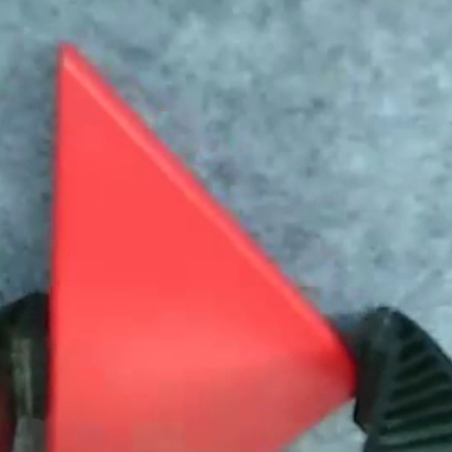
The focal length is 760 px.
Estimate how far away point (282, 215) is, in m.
0.110
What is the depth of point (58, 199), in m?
0.098
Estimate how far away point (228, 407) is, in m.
0.111
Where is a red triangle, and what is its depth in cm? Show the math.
Position in the image: (196, 363)
Opposite edges: (50, 314), (325, 323)
Size in the image = √((325 − 50)² + (323 − 314)²) = 275 px
True size ≈ 3.9 cm
Depth = focal length × true size / size in the image = 760 × 3.9 / 275 = 10.8 cm
